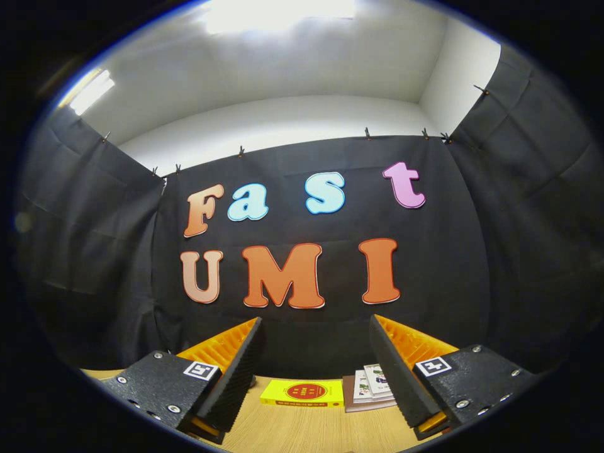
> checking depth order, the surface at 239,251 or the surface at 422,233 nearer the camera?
surface at 422,233
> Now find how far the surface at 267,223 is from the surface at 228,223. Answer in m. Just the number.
0.243
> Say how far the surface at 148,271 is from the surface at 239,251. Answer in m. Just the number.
0.683
